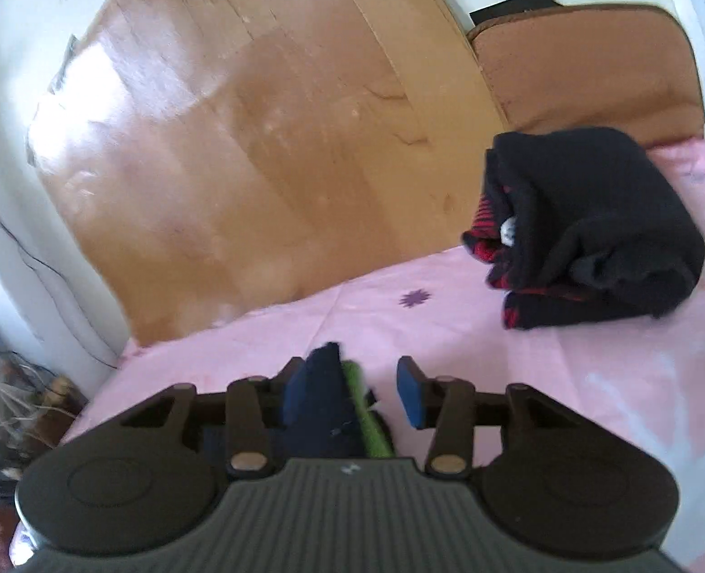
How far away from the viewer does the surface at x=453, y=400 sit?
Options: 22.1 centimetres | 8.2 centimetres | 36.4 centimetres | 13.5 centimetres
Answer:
8.2 centimetres
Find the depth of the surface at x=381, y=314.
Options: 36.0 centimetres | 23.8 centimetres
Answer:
36.0 centimetres
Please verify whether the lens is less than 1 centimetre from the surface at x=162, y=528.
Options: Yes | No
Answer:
No
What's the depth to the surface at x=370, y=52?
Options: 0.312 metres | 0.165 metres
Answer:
0.312 metres
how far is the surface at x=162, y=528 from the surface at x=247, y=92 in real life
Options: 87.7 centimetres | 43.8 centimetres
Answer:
43.8 centimetres
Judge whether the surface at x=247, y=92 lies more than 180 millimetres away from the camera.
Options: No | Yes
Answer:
Yes
